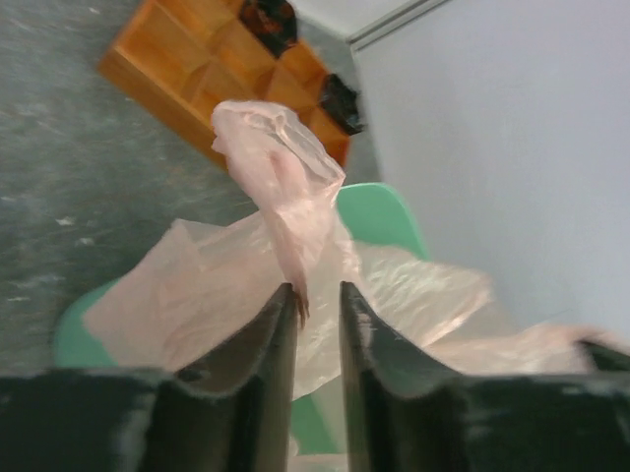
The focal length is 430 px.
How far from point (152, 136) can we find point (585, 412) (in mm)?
498

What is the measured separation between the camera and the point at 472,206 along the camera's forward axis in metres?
0.784

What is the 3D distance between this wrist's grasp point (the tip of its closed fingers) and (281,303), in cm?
3.2

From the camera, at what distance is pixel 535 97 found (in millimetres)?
709

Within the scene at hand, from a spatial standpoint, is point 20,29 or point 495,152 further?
point 495,152

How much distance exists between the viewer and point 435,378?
0.070m

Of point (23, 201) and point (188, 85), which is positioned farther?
point (188, 85)

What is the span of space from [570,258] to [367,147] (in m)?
0.412

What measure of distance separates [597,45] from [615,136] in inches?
5.72

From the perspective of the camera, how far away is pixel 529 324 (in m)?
0.737

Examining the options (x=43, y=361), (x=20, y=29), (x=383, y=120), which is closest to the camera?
(x=43, y=361)

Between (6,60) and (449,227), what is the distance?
0.702 meters

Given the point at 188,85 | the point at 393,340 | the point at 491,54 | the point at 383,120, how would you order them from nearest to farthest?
1. the point at 393,340
2. the point at 188,85
3. the point at 491,54
4. the point at 383,120

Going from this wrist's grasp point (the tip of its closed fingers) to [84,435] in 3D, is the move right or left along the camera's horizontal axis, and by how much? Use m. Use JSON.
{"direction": "left", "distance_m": 0.017}

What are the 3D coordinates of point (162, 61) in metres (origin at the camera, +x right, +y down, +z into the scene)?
(-0.173, -0.199, 0.486)

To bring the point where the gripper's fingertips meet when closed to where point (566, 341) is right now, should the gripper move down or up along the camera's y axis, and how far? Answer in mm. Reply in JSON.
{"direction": "down", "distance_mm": 46}

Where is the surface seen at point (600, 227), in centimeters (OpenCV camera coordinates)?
(45.3, -1.3, 66.2)

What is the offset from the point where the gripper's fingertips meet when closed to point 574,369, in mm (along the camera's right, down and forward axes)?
(161, 64, 110)

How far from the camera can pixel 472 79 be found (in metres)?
0.772

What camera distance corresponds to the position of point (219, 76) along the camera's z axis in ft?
1.710

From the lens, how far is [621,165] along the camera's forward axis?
640mm

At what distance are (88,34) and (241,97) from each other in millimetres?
179

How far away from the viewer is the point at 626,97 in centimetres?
63.2

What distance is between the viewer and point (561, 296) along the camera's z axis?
702 millimetres

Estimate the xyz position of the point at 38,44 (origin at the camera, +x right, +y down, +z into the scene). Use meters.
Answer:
(-0.258, -0.179, 0.397)

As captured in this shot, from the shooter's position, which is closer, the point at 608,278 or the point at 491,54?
the point at 608,278

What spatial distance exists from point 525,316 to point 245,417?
78.5 centimetres
